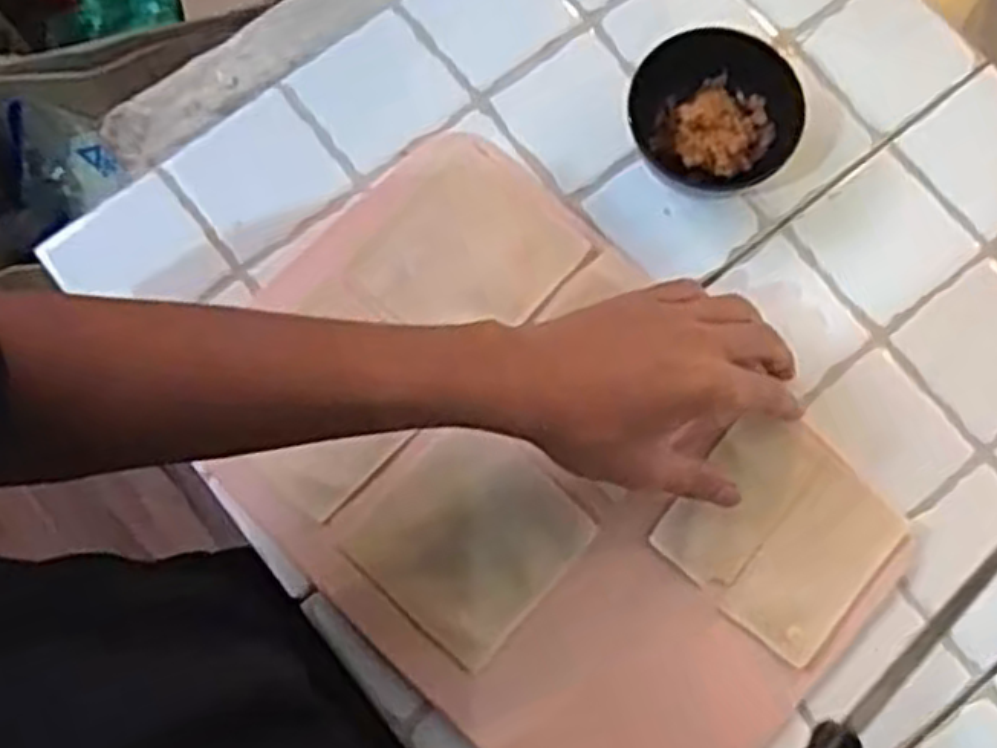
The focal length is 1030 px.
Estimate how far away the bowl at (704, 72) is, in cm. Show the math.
Edges: (627, 110), (806, 110)
Actual size ~ 9.9 cm
Size in pixels = 806 - 627 = 179 px
Distance = focal length * actual size / size in pixels = 1030 * 9.9 / 179 = 57.0 cm
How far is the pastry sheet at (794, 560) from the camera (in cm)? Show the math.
Edges: (711, 452), (872, 580)
Actual size ~ 10.6 cm
Size in pixels = sqrt((872 - 711)**2 + (580 - 452)**2) = 206 px
Distance = focal length * actual size / size in pixels = 1030 * 10.6 / 206 = 53.0 cm
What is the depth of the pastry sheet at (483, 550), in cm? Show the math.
Edges: (539, 454), (399, 611)
Actual size ~ 10.8 cm
Size in pixels = sqrt((539 - 399)**2 + (611 - 454)**2) = 210 px
Distance = focal length * actual size / size in pixels = 1030 * 10.8 / 210 = 53.0 cm
